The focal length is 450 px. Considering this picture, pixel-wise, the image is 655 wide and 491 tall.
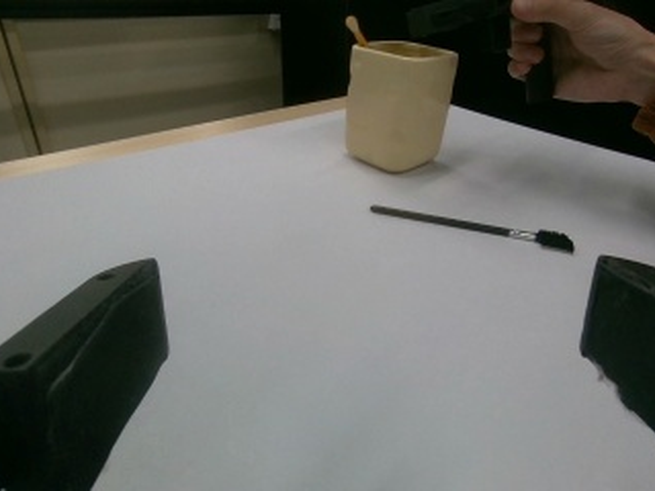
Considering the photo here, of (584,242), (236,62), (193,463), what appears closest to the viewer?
(193,463)

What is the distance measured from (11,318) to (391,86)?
1.093 ft

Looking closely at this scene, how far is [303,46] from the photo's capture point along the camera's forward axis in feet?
4.566

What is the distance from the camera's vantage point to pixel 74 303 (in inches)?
2.92

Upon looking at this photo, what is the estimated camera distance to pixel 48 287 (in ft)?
0.878

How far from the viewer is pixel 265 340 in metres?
0.243

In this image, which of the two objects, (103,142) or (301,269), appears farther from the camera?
(103,142)

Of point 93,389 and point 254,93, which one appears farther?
point 254,93

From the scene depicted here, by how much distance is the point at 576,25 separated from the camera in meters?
0.362

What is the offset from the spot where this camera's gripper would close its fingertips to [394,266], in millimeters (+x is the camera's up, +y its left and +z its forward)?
(-7, -36, 196)

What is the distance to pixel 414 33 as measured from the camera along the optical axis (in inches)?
15.76

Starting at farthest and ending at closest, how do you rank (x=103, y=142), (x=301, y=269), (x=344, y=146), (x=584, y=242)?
(x=103, y=142) > (x=344, y=146) > (x=584, y=242) > (x=301, y=269)

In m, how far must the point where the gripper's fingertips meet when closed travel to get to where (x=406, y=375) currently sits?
0.133

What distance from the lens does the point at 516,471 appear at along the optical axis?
0.188 metres

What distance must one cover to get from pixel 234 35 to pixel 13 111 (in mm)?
769

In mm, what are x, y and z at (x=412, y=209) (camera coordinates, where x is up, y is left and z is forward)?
(31, -73, 384)

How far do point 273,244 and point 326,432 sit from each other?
157mm

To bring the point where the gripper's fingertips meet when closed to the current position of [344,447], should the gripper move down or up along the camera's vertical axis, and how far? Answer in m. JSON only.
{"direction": "down", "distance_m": 0.080}

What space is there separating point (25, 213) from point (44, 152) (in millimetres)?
1227

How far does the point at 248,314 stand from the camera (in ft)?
0.852

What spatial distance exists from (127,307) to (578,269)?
328 millimetres

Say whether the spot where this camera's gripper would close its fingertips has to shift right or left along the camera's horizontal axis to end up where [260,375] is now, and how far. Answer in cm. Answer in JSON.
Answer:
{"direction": "left", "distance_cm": 4.3}

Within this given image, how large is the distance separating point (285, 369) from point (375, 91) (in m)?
0.283

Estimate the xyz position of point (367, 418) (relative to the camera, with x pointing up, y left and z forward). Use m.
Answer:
(-0.080, -0.019, 0.205)

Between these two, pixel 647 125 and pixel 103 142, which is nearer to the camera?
pixel 647 125

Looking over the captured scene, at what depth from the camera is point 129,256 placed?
0.983 ft

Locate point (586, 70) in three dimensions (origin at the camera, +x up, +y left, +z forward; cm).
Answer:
(15.7, -23.2, 39.4)
